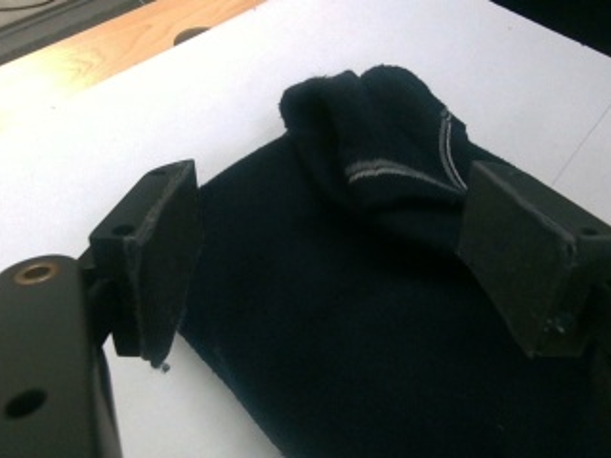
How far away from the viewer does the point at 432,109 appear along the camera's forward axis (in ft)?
0.929

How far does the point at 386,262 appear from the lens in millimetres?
219

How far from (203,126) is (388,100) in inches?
5.16

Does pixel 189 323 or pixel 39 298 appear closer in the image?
pixel 39 298

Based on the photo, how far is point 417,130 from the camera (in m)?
0.276

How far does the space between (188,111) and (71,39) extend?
0.167 metres

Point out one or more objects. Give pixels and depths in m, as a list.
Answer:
- sweater [359, 315]: 0.199 m

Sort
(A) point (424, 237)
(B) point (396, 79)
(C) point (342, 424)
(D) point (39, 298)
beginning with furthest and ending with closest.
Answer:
(B) point (396, 79)
(A) point (424, 237)
(C) point (342, 424)
(D) point (39, 298)

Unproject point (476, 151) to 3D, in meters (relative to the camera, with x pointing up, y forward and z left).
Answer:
(0.053, 0.283, -0.117)

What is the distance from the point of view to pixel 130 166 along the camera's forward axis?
0.888ft

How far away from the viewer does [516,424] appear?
7.12 inches

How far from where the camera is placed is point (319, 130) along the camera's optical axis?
253mm

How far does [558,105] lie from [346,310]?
27.3 centimetres

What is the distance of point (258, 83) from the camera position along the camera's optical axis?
1.069ft

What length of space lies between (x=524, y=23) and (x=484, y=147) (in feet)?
0.628

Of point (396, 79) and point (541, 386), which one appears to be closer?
point (541, 386)

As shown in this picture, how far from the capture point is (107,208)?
0.252 meters

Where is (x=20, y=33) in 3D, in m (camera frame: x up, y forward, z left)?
(0.657, 1.369, 0.958)
